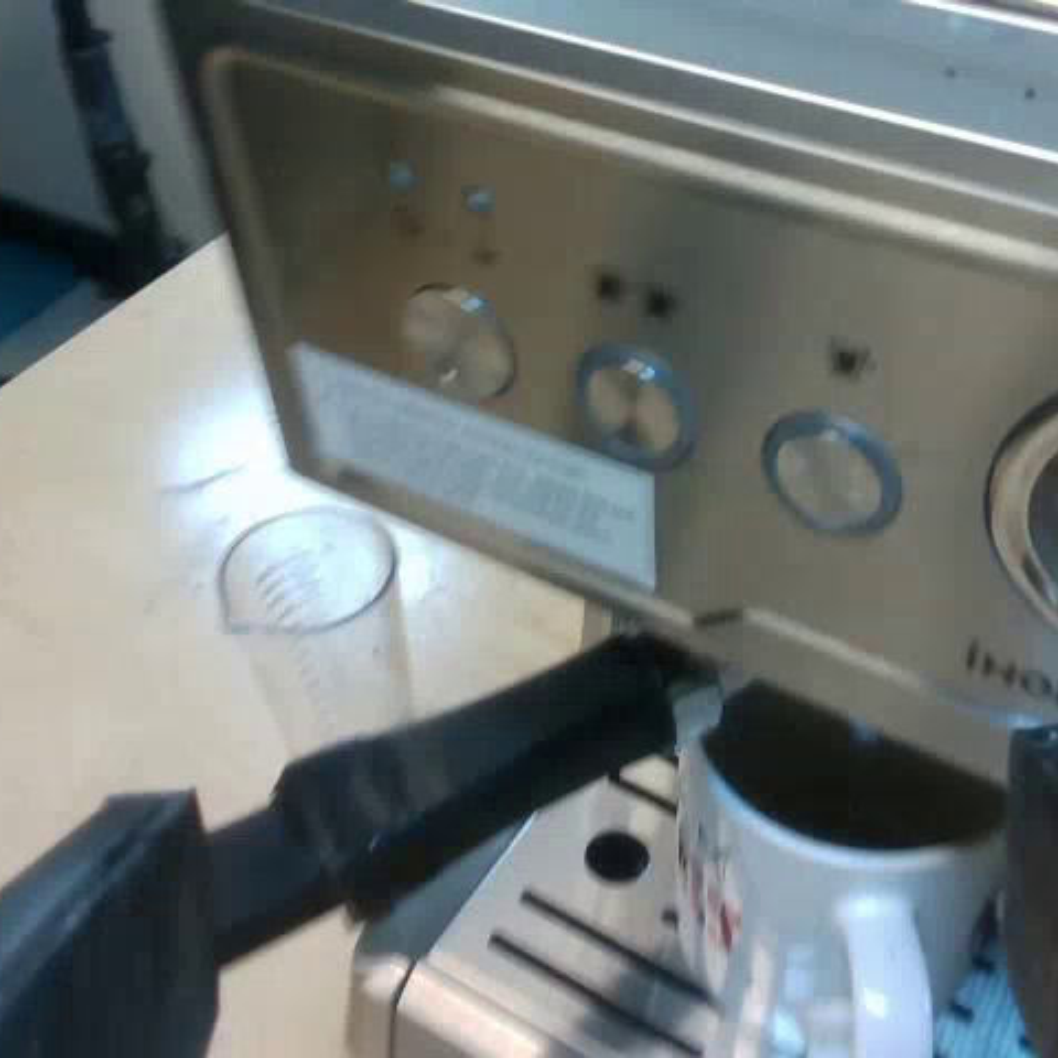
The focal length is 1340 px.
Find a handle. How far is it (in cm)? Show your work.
Location: (891, 1003)
Edges: (852, 981), (927, 974)
Apparent size = sqrt((927 - 852)^2 + (981 - 974)^2) = 75 px
Real size: about 1.5 cm
Distance = focal length * real size / apparent size = 1340 * 1.5 / 75 = 26.8 cm
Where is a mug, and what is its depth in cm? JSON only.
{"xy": [838, 876], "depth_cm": 28.6}
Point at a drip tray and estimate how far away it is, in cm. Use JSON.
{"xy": [538, 948], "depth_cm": 37.1}
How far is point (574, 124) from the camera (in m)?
0.168
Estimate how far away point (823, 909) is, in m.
0.295
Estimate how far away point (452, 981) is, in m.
0.365
